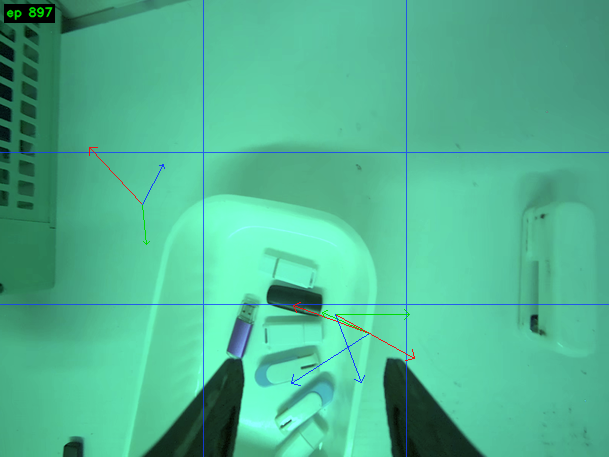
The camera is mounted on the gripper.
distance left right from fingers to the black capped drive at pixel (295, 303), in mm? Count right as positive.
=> -10
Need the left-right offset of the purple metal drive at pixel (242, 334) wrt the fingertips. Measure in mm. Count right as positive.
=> -61
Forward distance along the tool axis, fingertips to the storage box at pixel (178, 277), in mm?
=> 111
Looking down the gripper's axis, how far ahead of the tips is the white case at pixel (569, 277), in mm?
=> 86
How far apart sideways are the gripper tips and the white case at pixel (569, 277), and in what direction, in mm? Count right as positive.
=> 186
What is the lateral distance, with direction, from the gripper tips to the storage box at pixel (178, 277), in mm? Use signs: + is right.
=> -107
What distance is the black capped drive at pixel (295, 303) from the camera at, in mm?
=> 235
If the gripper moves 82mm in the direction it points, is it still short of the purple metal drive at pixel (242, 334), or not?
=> Yes
